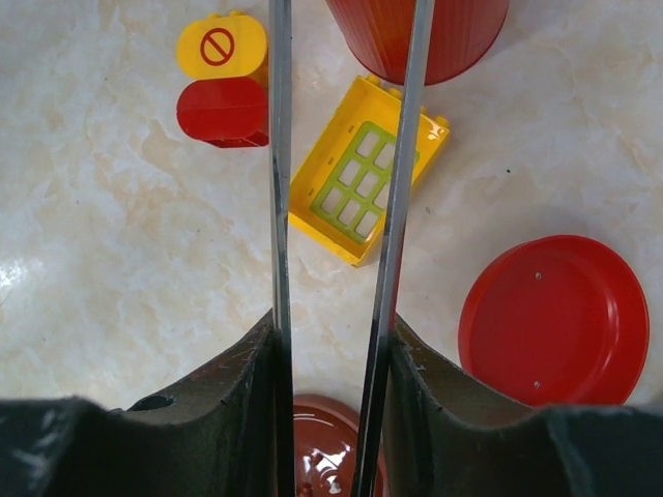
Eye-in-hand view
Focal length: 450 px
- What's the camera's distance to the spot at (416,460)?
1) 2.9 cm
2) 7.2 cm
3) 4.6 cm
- 2
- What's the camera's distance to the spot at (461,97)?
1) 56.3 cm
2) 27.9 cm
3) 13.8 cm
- 2
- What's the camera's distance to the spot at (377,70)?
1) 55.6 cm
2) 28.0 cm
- 2
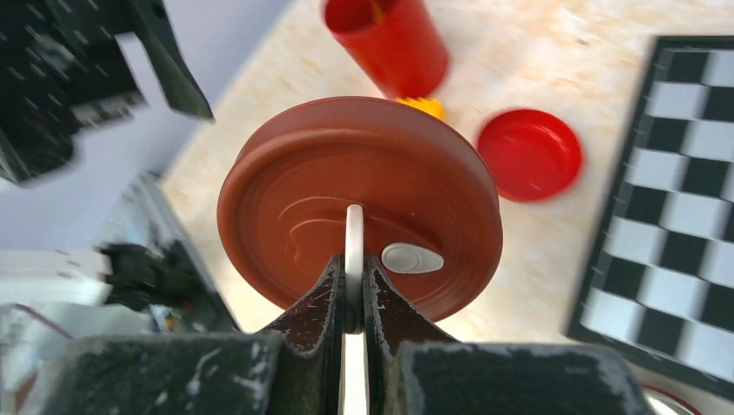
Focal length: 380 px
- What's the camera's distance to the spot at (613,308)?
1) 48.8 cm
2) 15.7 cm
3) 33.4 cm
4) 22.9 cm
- 3
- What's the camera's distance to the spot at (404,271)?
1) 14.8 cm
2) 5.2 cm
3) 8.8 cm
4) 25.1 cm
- 1
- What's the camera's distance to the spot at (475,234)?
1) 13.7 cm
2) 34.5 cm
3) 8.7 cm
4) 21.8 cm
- 1
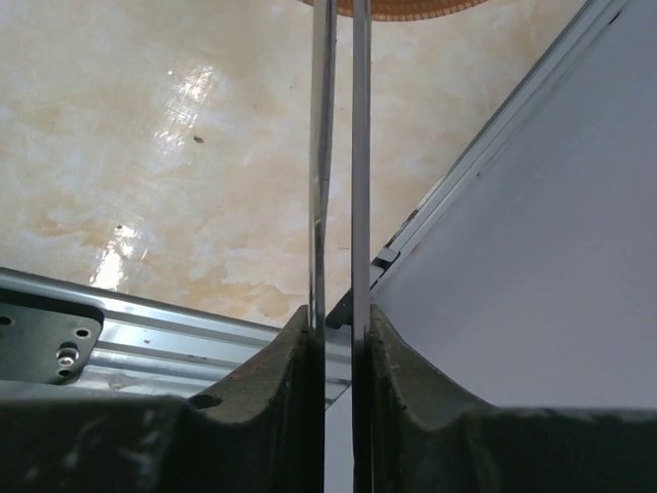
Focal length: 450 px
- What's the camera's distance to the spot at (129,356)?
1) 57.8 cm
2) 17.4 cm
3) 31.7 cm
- 3
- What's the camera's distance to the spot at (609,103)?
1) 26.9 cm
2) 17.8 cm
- 1
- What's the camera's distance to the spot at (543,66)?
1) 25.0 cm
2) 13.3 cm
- 1
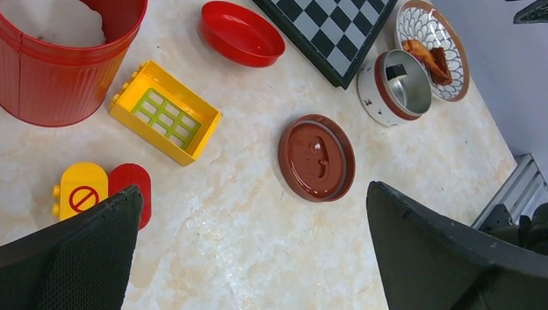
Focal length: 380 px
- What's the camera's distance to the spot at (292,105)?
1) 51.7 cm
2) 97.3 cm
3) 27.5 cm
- 1
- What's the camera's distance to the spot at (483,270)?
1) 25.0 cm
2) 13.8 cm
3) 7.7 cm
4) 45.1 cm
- 3
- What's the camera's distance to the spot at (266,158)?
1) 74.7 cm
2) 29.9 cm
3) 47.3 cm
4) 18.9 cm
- 3
